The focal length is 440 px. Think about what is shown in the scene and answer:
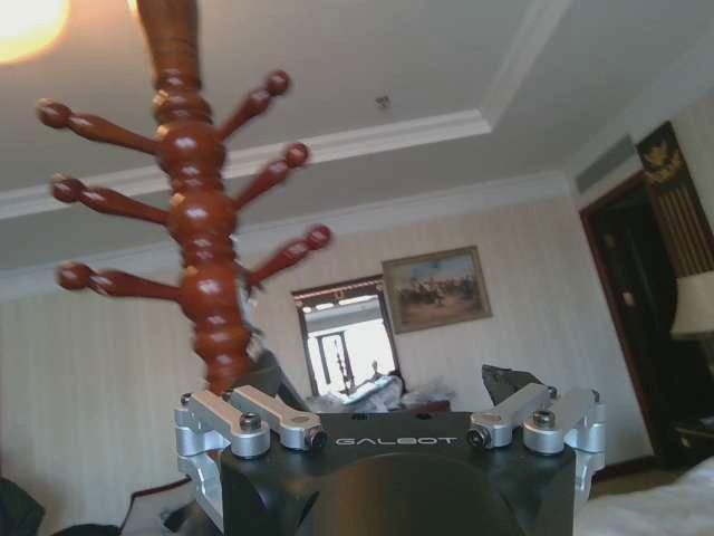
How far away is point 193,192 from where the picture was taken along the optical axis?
52.9 centimetres

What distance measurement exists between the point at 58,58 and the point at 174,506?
2830 mm

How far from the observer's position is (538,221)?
380.2 cm

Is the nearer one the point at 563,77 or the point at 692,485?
the point at 692,485

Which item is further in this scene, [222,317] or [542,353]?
[542,353]

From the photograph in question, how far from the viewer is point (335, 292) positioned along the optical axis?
357.3cm

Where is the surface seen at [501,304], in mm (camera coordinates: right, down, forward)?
(1174, 249, 3639)

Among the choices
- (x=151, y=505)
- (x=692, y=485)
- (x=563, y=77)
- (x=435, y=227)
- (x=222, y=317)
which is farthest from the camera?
(x=435, y=227)

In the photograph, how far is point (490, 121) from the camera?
2.80 m

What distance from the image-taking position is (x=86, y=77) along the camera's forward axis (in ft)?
6.10

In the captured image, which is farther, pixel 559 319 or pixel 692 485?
pixel 559 319

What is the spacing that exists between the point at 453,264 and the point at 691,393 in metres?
2.02

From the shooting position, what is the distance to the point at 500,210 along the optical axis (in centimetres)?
381.6

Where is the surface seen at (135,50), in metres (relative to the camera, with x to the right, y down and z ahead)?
(-0.912, -0.909, 1.772)

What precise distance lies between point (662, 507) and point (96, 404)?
3.63 m

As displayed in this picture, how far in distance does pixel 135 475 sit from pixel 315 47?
10.602 ft

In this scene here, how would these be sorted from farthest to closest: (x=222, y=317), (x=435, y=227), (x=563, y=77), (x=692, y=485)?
(x=435, y=227) → (x=563, y=77) → (x=692, y=485) → (x=222, y=317)

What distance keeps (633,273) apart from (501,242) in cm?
106.8

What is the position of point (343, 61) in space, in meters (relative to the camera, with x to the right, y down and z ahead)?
(-0.080, -1.020, 2.106)

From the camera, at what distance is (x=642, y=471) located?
3.33 m

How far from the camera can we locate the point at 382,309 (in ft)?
11.69

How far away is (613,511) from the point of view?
4.588 feet

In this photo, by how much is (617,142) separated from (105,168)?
3.41 metres
